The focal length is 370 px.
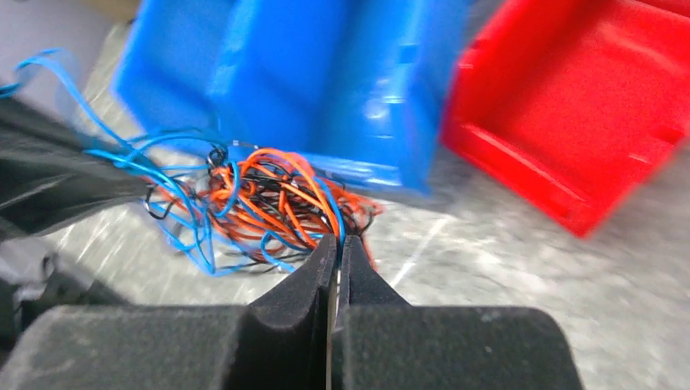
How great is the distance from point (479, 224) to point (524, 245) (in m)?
0.04

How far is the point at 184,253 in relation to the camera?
0.42m

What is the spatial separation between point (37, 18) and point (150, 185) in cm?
60.7

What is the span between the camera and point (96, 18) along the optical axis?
64.1cm

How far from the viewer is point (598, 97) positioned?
25.9cm

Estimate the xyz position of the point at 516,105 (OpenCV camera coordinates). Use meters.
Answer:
(0.135, -0.071, 0.284)

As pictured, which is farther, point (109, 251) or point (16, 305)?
point (109, 251)

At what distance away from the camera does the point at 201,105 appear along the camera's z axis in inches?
16.80

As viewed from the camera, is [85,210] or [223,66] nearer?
[85,210]

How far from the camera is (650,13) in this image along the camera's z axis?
25.6 cm

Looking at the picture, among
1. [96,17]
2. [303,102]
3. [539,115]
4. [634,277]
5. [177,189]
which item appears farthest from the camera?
[96,17]

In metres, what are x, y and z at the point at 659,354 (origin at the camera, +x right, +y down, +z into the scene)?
(0.188, 0.096, 0.212)

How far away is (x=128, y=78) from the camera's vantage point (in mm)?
353

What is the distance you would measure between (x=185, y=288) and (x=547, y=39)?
416 millimetres

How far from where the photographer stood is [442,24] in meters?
0.24

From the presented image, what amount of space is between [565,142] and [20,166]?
0.33 m

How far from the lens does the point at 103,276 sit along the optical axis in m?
0.47
